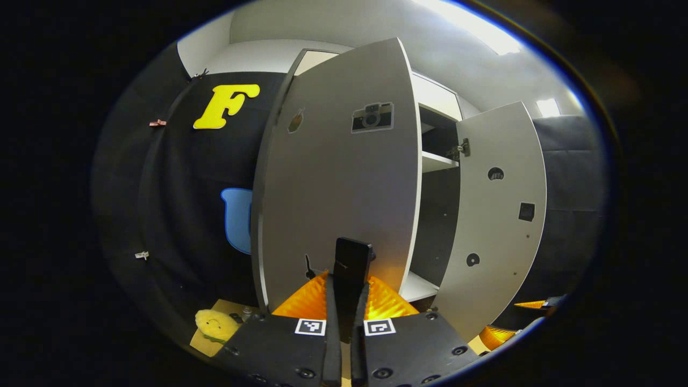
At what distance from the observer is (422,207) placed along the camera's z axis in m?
0.596

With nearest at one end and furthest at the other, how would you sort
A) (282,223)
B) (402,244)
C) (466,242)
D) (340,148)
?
1. (402,244)
2. (340,148)
3. (282,223)
4. (466,242)

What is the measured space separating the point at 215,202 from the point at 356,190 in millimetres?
690

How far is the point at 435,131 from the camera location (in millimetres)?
513

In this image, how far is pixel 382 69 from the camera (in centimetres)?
14.8

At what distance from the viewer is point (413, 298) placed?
399 mm

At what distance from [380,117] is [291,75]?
1.045 ft

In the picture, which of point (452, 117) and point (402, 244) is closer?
point (402, 244)

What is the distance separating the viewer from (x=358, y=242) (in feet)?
0.378

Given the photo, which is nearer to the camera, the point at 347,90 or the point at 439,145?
the point at 347,90

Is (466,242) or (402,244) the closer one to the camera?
(402,244)

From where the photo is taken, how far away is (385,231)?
0.456 ft

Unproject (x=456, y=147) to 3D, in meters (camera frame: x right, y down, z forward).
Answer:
(0.340, -0.164, 0.415)

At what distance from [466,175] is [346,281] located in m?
0.447

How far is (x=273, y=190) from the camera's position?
26.3cm

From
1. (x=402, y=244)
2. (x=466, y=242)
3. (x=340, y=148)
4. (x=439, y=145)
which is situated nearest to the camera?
(x=402, y=244)

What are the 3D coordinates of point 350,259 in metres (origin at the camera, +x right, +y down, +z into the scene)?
(0.006, 0.052, 0.116)

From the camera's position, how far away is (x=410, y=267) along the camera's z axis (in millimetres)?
612

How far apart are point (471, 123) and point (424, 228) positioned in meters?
0.437

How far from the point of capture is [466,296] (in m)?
0.289

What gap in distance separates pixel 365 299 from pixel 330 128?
194 millimetres

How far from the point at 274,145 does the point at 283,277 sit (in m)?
0.253

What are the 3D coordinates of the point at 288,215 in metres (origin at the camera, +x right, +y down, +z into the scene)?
(-0.075, 0.031, 0.229)
